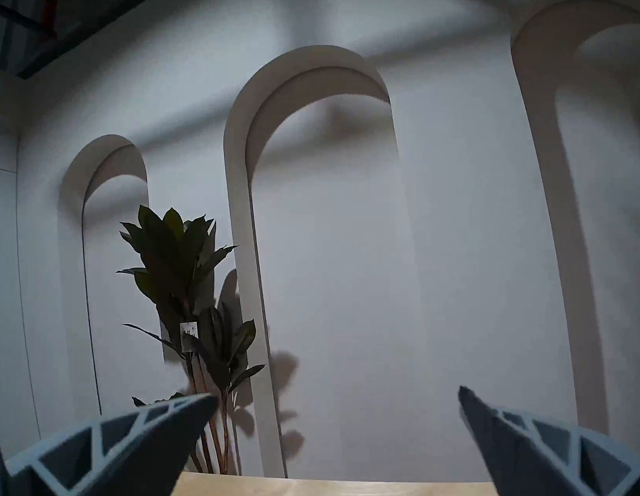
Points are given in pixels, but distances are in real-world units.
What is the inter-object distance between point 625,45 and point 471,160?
92.4 centimetres

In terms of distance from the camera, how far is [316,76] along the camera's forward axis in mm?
1923

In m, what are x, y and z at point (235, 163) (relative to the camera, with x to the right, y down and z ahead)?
(-0.416, -0.420, 1.901)

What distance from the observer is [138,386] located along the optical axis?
212.2 cm

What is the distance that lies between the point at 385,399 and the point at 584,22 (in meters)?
1.889

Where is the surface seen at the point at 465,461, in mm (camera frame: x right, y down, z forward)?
(540, 783, 1271)

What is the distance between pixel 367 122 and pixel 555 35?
0.918 m

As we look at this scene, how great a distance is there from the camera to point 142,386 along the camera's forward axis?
2.109 metres

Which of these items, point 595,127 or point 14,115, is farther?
point 14,115

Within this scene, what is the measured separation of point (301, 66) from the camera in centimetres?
189.2

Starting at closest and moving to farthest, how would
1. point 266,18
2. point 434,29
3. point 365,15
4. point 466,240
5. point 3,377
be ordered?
1. point 466,240
2. point 434,29
3. point 365,15
4. point 266,18
5. point 3,377

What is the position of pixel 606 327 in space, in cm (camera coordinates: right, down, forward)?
(111.1, 29.0, 131.3)

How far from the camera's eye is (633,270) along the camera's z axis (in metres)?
1.301

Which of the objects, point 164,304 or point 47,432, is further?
point 47,432

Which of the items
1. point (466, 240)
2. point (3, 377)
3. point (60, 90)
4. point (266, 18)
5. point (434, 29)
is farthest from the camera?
point (60, 90)

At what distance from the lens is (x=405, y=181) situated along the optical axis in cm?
149.5

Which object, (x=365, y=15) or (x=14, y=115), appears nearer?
(x=365, y=15)

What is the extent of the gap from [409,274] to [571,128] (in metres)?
0.900

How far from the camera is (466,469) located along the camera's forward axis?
1.264 metres

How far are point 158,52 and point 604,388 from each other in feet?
8.893

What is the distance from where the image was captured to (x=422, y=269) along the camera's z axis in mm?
1424

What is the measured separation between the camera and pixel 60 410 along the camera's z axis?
2.101 metres

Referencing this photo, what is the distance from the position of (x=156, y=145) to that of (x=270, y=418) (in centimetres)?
150.4
